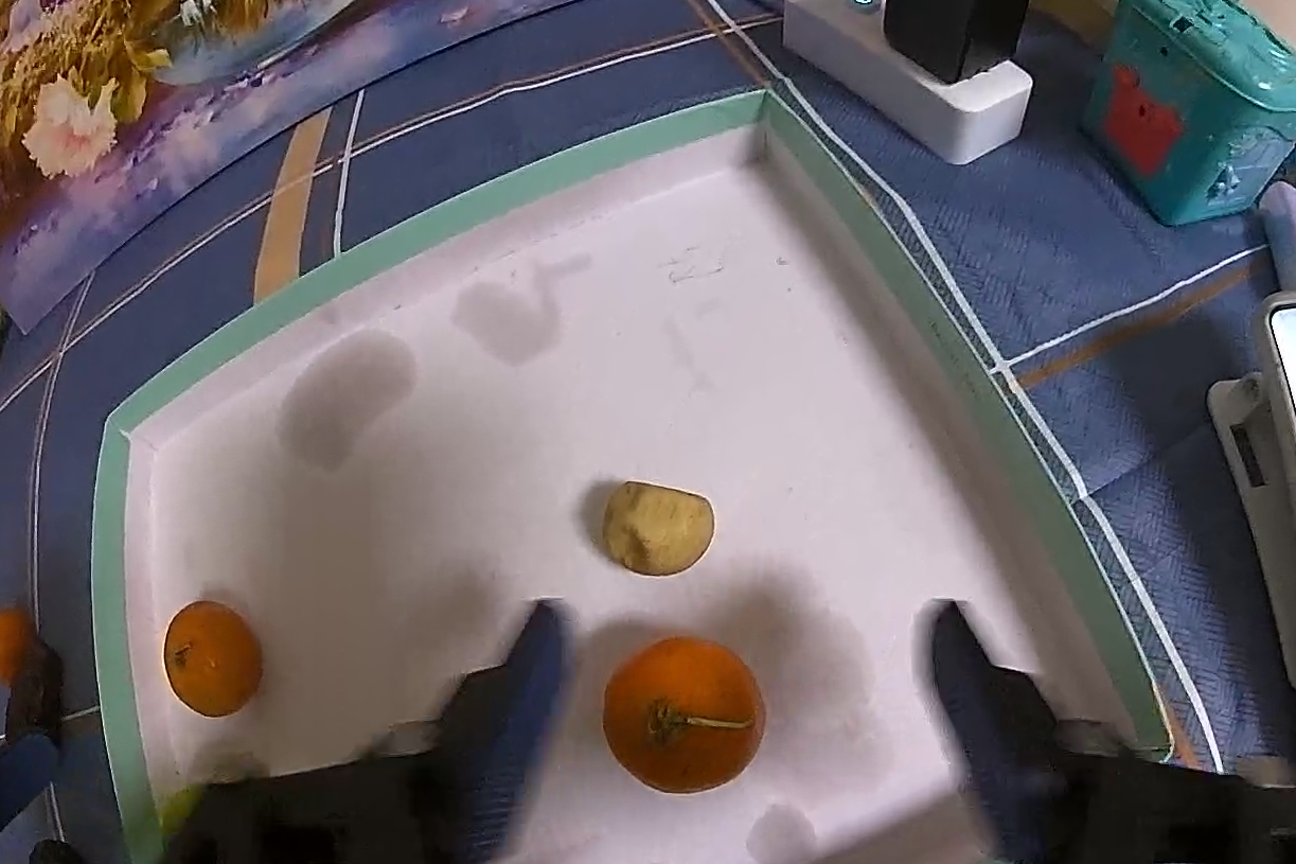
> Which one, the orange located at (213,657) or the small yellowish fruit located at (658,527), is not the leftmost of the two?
the small yellowish fruit
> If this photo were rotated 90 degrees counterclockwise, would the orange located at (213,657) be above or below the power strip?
below
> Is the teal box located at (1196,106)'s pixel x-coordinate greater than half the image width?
yes
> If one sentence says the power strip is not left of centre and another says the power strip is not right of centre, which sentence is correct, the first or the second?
the first
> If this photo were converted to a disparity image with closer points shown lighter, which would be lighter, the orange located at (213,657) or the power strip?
the orange
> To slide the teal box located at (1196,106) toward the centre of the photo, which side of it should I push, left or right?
right
